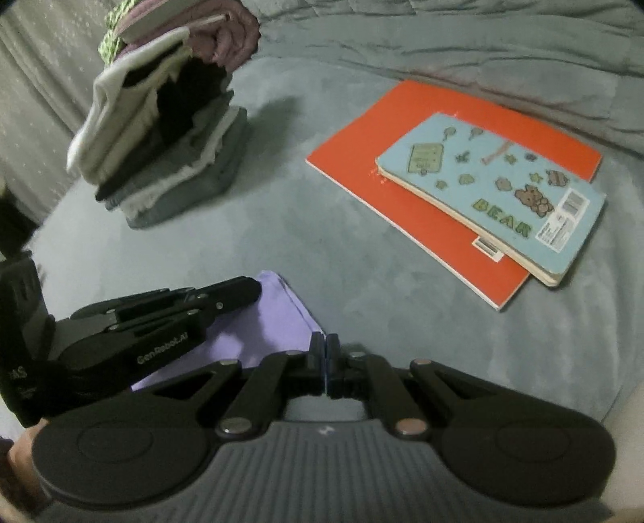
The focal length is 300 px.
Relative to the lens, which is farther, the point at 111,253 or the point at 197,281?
the point at 111,253

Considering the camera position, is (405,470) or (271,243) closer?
(405,470)

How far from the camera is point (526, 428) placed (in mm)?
49

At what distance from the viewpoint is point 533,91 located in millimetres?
175

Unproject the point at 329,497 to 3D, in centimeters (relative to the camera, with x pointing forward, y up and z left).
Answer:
(3.9, -3.8, -0.1)

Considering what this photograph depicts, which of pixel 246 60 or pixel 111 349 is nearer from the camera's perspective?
pixel 111 349

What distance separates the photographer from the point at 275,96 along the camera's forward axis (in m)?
0.437

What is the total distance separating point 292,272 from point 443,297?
112 mm

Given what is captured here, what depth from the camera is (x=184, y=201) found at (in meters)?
0.351

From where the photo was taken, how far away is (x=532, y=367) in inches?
4.95

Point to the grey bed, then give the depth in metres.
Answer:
[362,262], 0.208 metres

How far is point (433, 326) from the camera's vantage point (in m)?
0.165

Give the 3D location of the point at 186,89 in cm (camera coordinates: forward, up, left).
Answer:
(28.0, 20.7, 16.1)

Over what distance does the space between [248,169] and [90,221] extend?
0.557m

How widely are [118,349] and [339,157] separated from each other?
0.806 ft

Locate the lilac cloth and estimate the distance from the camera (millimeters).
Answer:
[258, 322], 213 millimeters

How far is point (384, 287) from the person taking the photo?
0.191m

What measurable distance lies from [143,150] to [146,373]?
25.4 centimetres

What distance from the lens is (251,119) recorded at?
429 millimetres
